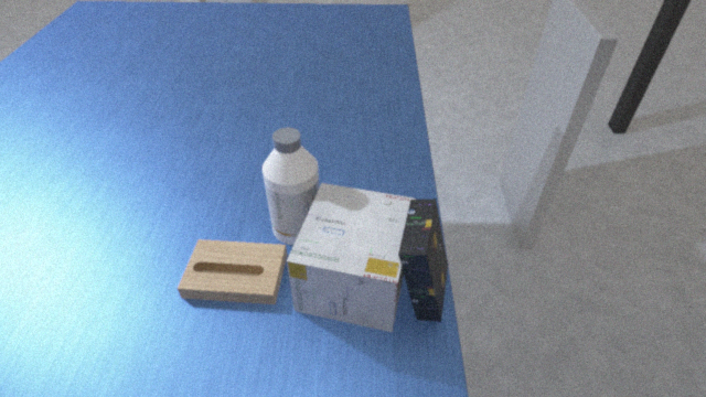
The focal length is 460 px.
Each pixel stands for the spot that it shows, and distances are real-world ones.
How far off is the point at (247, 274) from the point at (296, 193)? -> 4 inches
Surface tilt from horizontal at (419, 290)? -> 90 degrees
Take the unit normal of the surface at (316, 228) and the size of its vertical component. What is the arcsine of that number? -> 90 degrees
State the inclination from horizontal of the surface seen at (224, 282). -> 0 degrees
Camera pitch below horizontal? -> 43 degrees
